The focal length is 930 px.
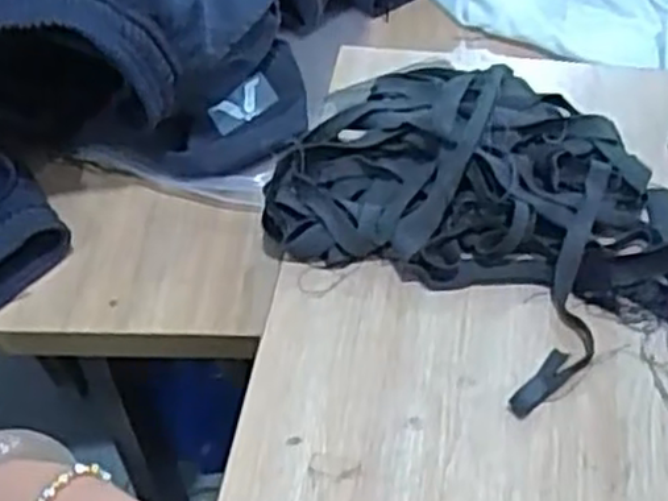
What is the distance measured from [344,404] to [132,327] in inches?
6.36

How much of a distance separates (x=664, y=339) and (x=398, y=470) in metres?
0.164

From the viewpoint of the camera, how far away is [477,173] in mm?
537

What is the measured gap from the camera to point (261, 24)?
2.142 feet

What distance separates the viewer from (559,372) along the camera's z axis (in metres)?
0.491

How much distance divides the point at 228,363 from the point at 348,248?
0.366ft

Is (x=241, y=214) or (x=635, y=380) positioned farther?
(x=241, y=214)

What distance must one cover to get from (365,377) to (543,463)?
10.0 centimetres

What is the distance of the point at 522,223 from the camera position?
0.533 metres

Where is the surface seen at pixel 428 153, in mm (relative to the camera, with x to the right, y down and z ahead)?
(57, -58, 550)

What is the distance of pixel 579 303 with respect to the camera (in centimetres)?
52.1

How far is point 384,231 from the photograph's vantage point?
1.768 ft

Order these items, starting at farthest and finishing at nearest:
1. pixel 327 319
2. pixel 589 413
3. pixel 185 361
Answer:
pixel 185 361 > pixel 327 319 > pixel 589 413

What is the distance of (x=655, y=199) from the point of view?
56.2 centimetres

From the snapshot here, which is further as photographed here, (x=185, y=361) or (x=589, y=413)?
(x=185, y=361)

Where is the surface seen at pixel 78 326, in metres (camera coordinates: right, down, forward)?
(-0.157, 0.046, 0.580)

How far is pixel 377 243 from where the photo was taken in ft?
1.771

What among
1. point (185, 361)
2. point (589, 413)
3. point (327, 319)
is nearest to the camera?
point (589, 413)

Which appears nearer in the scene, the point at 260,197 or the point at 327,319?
the point at 327,319

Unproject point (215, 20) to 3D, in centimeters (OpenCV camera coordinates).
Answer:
(-7.7, -15.0, 60.3)

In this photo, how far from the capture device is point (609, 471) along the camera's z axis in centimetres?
45.6

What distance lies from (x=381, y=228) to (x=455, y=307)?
6.2 centimetres

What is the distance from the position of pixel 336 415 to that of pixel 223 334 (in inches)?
4.94
